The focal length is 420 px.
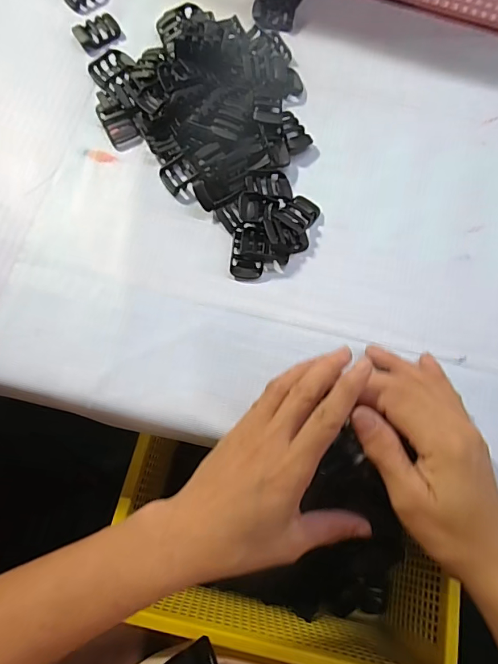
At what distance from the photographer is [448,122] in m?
0.367

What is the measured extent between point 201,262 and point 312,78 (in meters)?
0.204

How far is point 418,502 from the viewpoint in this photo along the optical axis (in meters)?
0.228

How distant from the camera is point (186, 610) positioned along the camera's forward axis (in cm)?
35.4

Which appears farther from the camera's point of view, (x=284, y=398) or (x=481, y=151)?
(x=481, y=151)

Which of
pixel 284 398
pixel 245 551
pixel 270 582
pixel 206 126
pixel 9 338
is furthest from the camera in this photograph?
pixel 270 582

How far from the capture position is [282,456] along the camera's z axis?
0.787 ft

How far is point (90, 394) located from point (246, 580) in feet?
0.878

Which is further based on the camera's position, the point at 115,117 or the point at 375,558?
the point at 375,558

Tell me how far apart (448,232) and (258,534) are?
26.7 cm

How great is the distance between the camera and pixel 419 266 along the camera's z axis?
332 millimetres

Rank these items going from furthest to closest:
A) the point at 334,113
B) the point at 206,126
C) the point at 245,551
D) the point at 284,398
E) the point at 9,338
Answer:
the point at 334,113 → the point at 206,126 → the point at 9,338 → the point at 284,398 → the point at 245,551

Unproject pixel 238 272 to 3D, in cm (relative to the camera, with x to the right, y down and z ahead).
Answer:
(-0.8, -4.5, 32.2)

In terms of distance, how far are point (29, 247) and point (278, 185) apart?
0.201m

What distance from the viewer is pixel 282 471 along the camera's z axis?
23.4 centimetres

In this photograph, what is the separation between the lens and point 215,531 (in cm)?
22.7

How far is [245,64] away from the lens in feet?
1.190

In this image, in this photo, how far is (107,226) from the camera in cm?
33.7

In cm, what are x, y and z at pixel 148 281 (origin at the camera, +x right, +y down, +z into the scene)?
(-7.8, -3.9, 32.5)

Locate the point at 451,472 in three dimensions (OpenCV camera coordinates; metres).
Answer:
(0.109, 0.076, 0.226)

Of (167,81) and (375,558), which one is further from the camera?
(375,558)

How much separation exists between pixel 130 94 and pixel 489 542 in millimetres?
401

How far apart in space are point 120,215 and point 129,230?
1.5cm
